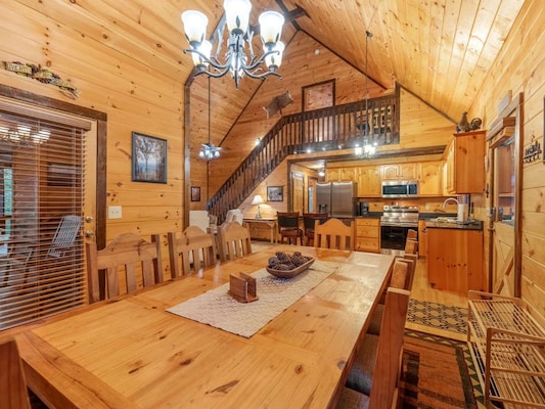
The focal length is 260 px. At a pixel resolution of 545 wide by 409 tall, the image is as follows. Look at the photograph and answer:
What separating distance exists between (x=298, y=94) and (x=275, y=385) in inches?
320

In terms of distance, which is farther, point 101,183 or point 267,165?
point 267,165

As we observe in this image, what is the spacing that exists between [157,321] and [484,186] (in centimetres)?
391

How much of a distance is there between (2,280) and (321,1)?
211 inches

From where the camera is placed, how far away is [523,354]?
71.3 inches

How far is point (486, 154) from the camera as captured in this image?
330cm

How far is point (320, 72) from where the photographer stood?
25.0 ft

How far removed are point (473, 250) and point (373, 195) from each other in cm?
317

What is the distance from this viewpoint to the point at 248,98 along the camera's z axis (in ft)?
27.0

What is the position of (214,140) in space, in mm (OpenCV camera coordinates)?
(-1890, -2056, 8365)

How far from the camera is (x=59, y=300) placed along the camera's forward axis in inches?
82.2

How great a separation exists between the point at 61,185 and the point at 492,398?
3.34 metres

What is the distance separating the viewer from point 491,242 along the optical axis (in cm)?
303

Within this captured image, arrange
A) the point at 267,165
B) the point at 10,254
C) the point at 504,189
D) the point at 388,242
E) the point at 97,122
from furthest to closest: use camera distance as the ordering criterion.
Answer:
the point at 267,165 > the point at 388,242 > the point at 504,189 > the point at 97,122 > the point at 10,254

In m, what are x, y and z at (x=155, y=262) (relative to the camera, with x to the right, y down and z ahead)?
(-0.76, 0.37, 1.67)

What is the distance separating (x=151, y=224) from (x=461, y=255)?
3.80 m

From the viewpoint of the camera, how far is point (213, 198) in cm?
817

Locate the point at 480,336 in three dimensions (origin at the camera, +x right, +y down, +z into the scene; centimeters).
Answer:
(166, 106, 219)

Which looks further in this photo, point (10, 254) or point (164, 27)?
point (164, 27)

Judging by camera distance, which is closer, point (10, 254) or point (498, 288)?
point (10, 254)

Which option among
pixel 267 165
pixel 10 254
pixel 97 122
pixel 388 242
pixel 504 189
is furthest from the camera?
pixel 267 165

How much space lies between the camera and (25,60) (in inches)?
76.3

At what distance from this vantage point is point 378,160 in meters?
6.37
